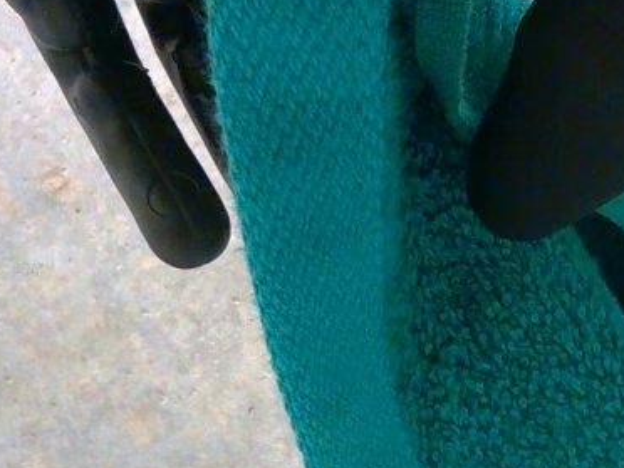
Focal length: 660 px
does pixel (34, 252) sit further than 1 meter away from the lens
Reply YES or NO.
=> NO
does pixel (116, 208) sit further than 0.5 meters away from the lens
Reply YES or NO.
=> YES
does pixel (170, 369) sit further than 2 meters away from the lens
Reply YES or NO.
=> NO
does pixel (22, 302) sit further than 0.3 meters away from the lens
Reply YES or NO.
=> YES
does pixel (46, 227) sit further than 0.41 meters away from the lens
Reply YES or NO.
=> YES
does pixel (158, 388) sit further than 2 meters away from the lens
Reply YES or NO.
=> NO
